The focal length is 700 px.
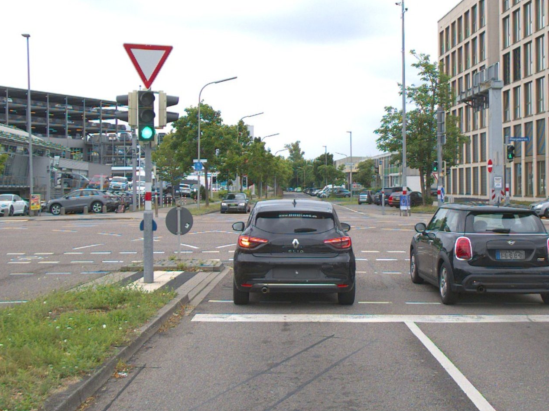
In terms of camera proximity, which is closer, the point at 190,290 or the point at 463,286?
the point at 463,286

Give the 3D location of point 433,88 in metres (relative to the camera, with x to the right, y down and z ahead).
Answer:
(12.73, -9.01, 55.50)

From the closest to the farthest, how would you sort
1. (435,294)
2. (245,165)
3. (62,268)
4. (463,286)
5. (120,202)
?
(463,286), (435,294), (62,268), (120,202), (245,165)

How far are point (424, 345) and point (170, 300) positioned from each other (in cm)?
351

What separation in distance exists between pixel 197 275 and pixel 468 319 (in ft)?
19.9

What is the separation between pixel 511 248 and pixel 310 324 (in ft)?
10.1

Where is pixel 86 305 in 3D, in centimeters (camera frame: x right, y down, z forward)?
(-234, 119, 888)

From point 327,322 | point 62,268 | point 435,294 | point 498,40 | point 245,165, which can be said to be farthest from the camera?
point 245,165

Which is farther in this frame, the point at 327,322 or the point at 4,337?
the point at 327,322

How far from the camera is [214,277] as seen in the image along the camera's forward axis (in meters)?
12.8

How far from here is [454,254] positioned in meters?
9.49

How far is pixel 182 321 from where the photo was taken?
857 centimetres

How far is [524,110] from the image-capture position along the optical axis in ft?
211

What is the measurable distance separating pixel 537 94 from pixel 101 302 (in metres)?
59.7

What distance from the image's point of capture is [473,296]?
10408mm

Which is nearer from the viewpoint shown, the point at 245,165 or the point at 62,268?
the point at 62,268

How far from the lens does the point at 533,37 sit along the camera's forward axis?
61.8 metres

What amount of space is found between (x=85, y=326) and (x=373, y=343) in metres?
2.95

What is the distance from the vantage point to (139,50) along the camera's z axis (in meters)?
11.8

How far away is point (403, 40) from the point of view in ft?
145

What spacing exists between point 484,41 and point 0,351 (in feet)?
246

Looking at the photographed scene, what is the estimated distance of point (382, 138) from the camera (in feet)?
187

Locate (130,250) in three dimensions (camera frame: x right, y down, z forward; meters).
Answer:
(-3.84, 1.15, 18.95)
